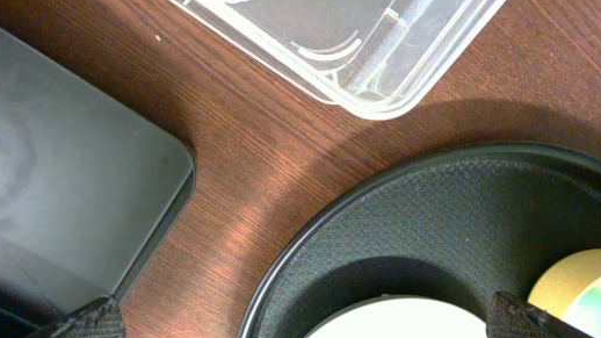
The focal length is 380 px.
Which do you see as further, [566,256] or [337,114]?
[566,256]

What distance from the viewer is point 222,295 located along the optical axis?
27.0cm

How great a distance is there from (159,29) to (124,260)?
153 mm

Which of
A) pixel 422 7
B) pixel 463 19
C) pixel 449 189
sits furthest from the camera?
pixel 449 189

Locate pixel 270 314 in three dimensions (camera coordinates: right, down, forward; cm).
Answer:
(-2.1, 10.6, 27.1)

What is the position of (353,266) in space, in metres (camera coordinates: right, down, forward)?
(0.038, 0.070, 0.268)

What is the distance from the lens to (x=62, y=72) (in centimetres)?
23.2

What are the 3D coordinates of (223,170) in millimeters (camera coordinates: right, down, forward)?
(-51, 1, 253)

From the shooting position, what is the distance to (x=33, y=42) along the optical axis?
0.230m

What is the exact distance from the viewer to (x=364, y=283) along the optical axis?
272 mm

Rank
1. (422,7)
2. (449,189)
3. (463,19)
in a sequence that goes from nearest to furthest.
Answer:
(463,19) → (422,7) → (449,189)

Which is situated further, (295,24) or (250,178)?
(250,178)

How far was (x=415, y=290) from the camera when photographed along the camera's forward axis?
27.6 centimetres

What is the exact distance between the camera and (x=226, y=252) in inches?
10.38

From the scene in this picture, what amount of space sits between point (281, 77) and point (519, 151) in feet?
0.549

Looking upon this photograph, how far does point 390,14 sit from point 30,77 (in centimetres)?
22.3

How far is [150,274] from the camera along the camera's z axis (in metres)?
0.263

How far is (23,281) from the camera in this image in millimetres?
255

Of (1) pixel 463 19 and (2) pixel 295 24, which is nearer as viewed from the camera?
(1) pixel 463 19

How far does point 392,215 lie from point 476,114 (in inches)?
3.55

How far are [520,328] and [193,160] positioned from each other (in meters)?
0.210

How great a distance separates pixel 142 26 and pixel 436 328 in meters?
0.286

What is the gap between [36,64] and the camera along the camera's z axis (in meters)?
0.230
